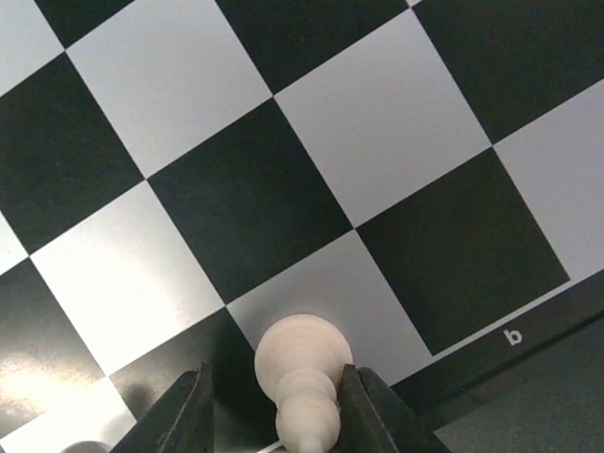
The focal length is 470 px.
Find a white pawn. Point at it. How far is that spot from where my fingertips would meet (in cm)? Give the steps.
Where the fingertips would meet: at (277, 394), depth: about 9.6 cm
White pawn: at (301, 355), depth: about 9.2 cm
Ahead = object depth - fingertip depth = 9.2 - 9.6 = -0.4 cm
Right of the fingertips: about 0.5 cm
Down from the fingertips: about -0.9 cm
Distance = sqrt(ahead^2 + right^2 + down^2) = sqrt((-0.4)^2 + 0.5^2 + (-0.9)^2) = 1.1 cm
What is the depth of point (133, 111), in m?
0.098
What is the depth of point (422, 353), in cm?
9.9
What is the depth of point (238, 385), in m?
0.103
